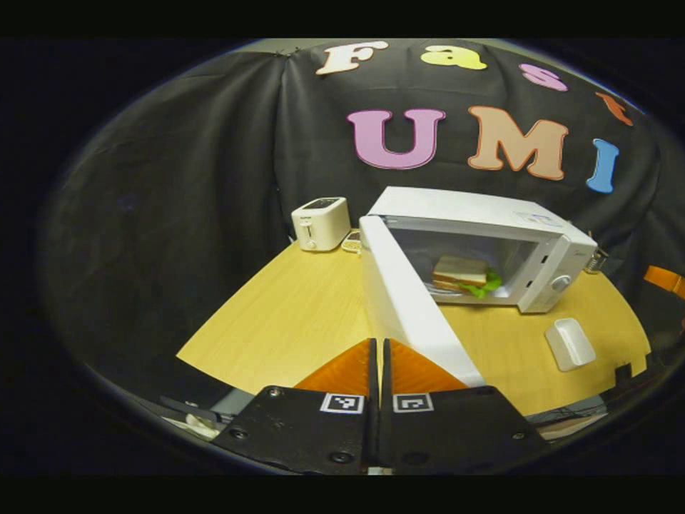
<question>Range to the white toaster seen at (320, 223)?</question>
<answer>about 24.9 inches</answer>
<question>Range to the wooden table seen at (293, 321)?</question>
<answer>about 16.8 inches</answer>
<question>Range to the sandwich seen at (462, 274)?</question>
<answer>about 15.4 inches</answer>
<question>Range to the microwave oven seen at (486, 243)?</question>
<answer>about 17.6 inches</answer>
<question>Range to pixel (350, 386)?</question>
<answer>about 3.4 inches</answer>
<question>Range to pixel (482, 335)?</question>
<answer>about 13.2 inches</answer>
